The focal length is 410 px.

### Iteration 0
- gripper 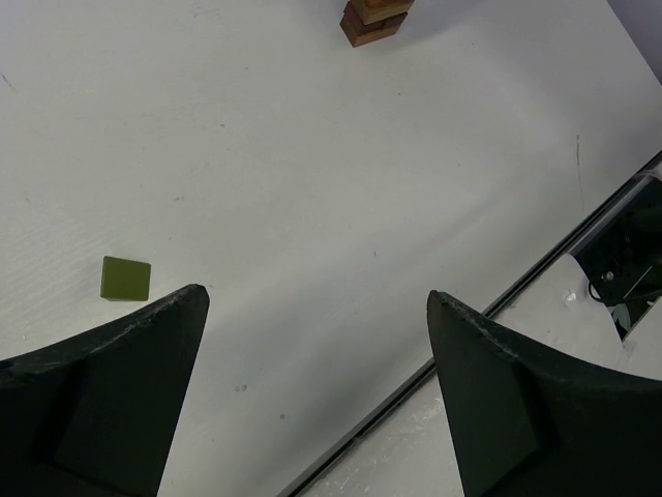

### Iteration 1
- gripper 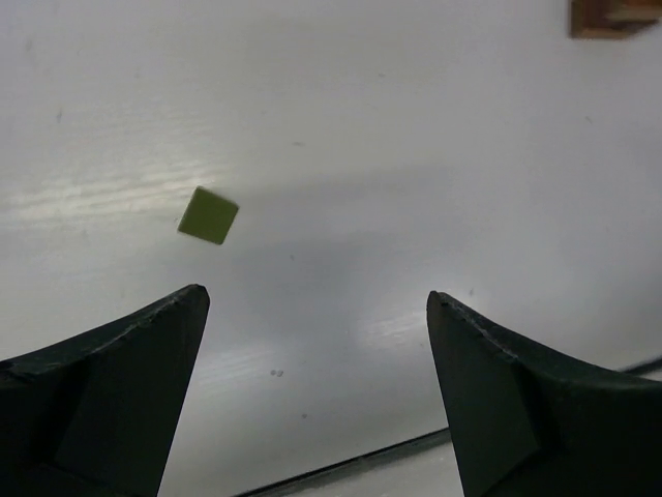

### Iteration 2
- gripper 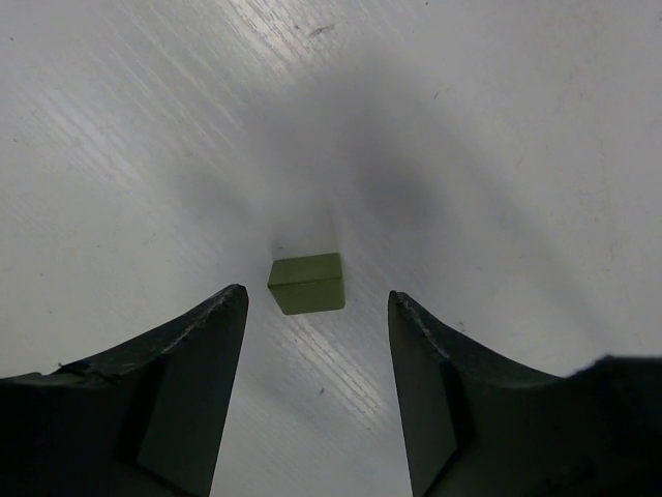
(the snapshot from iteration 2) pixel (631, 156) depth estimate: 17.2 cm
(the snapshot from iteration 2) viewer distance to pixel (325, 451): 22.0 cm
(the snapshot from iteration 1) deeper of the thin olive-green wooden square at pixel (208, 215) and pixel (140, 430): the thin olive-green wooden square at pixel (208, 215)
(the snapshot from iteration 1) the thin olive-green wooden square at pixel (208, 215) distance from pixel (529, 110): 26.1 cm
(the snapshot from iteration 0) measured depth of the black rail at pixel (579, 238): 46.3 cm
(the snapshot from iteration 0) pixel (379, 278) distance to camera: 37.6 cm
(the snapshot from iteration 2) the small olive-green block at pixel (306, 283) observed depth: 15.8 cm
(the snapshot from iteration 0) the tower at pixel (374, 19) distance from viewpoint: 39.4 cm
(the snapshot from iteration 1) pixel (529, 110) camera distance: 32.2 cm
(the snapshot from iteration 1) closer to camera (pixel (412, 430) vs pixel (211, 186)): pixel (211, 186)
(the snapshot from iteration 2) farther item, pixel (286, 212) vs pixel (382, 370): pixel (382, 370)
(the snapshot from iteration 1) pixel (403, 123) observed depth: 29.5 cm
